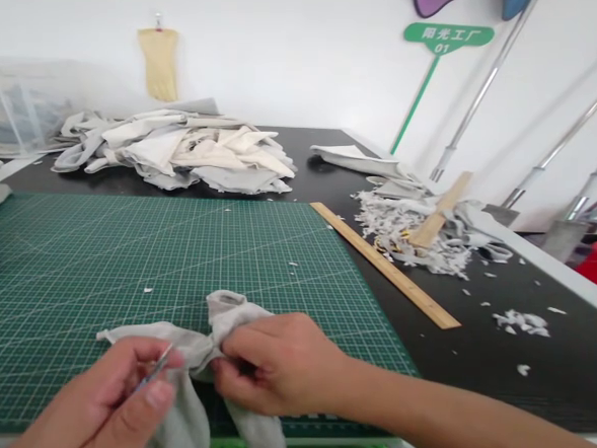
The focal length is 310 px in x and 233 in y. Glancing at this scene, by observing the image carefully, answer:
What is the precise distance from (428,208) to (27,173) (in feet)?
3.579

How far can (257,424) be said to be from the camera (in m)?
0.252

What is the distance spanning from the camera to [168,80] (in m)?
1.008

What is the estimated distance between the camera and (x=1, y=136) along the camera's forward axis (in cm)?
71.2

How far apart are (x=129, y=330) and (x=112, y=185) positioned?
1.793ft

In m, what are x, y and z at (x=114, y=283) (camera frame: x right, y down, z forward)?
(-0.230, 0.101, 0.361)

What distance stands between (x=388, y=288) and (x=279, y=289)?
144 millimetres

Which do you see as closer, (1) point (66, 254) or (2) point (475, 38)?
(1) point (66, 254)

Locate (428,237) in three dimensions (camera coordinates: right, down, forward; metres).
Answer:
(0.196, 0.024, 0.549)

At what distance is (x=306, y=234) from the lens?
0.541 m

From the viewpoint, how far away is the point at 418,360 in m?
0.365

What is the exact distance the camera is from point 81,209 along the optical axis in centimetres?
49.5

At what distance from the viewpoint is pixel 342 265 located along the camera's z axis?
48.0 cm

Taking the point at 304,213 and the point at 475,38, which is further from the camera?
the point at 475,38

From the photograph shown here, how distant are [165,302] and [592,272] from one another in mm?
2218

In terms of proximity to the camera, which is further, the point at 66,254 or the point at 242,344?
the point at 66,254

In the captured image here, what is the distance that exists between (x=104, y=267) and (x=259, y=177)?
15.09 inches

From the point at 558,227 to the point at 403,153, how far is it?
88.5 centimetres

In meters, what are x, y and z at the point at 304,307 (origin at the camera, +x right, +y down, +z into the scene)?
(0.004, 0.130, 0.393)

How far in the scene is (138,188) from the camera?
27.25 inches

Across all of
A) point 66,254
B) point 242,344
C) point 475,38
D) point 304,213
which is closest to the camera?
point 242,344

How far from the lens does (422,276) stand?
0.508 metres

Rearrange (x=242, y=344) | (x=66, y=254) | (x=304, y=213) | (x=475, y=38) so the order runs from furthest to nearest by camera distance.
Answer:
(x=475, y=38) > (x=304, y=213) > (x=66, y=254) > (x=242, y=344)
